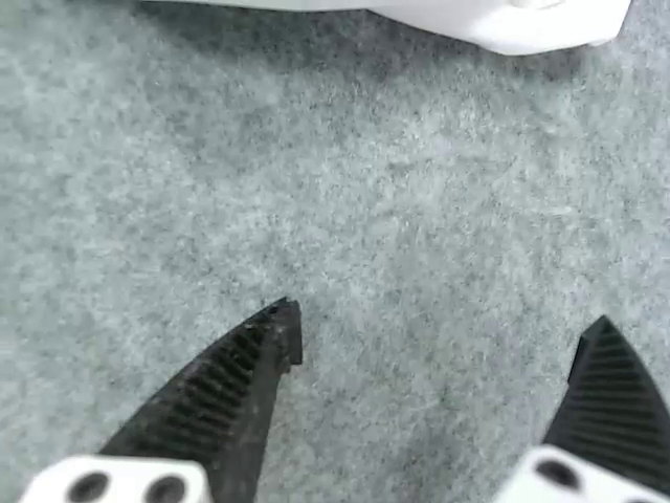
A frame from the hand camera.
Guess how far the spot at (216,125) is from the lens. [cm] Round it.
14
distance camera the spot at (272,33)
[cm] Round it.
14
Judging from the image, how far is the spot at (112,125) from the spot at (216,125), in cm? Round it.
3
What's the depth to the spot at (498,354), in cm? Round it.
17
what is distance of the spot at (665,155) to the camera
[cm] Round it.
19
What's the distance from my viewpoint to the spot at (112,125), in cm? Round it.
13
Tell me if the spot at (468,48) is nearer to the camera than 22 cm. (Y/N)
Y
Depth of the spot at (311,336) from the viewer, in cm? Round it.
15
